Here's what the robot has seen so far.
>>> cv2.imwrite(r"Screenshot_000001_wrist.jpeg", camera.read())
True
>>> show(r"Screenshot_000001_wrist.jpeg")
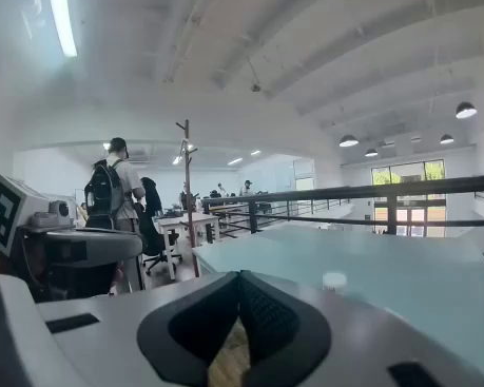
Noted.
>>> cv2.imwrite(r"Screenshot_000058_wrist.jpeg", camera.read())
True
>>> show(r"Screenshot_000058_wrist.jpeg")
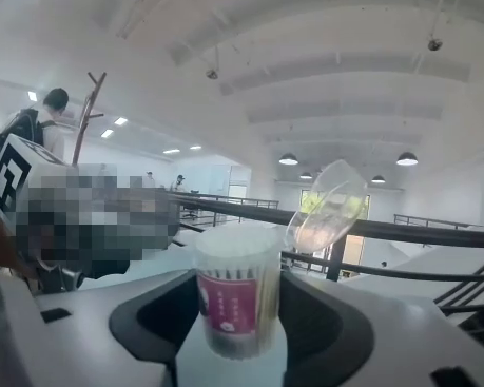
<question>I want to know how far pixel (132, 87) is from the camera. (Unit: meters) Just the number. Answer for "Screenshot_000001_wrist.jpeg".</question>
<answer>2.57</answer>
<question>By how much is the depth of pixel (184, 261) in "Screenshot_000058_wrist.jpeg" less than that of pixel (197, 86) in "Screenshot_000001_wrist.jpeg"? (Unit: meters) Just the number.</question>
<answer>2.58</answer>
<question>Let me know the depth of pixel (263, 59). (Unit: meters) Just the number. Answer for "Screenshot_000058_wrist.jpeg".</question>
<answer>2.72</answer>
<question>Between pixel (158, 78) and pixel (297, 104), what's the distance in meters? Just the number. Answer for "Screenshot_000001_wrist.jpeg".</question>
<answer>4.08</answer>
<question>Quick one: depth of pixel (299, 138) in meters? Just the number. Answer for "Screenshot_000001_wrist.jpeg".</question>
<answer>5.25</answer>
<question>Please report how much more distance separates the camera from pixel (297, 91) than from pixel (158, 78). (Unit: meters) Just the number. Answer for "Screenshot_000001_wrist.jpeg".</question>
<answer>1.32</answer>
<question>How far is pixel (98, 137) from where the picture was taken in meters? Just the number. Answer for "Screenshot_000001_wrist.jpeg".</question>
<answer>2.51</answer>
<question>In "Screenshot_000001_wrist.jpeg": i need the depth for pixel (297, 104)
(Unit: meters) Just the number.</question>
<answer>4.62</answer>
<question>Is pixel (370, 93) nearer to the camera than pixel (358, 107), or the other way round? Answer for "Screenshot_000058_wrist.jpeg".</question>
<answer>pixel (370, 93)</answer>
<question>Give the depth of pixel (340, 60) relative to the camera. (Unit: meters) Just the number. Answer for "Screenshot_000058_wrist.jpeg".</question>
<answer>2.30</answer>
